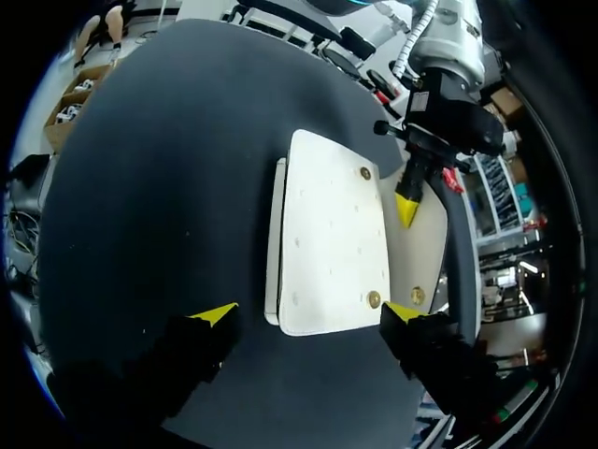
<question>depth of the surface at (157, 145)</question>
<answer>146 millimeters</answer>
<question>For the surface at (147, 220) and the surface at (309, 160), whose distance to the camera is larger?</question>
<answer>the surface at (309, 160)</answer>
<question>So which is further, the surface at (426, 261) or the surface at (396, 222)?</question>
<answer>the surface at (396, 222)</answer>
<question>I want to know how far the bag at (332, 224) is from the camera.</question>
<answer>182 millimeters</answer>
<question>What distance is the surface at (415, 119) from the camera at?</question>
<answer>162 millimeters</answer>
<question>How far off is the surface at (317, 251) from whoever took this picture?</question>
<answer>166 millimeters</answer>
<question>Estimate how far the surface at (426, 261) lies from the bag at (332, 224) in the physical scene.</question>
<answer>109 millimeters</answer>
